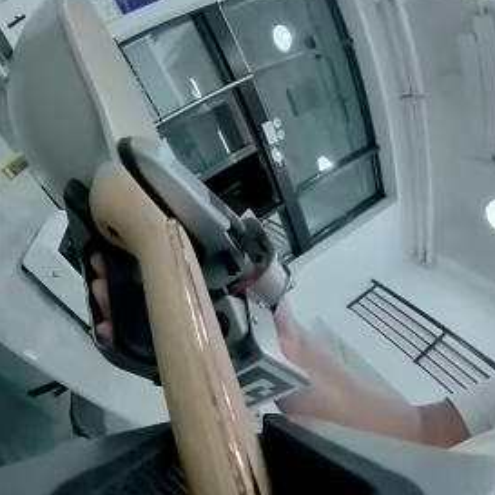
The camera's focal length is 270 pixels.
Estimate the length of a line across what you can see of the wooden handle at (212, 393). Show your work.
Real size: about 2.6 cm
Opposite edges: (169, 409), (238, 385)
Apparent size = sqrt((238 - 169)^2 + (409 - 385)^2) = 73 px
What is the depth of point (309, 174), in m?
3.719
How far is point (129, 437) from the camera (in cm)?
8.8
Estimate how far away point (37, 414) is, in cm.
109.3
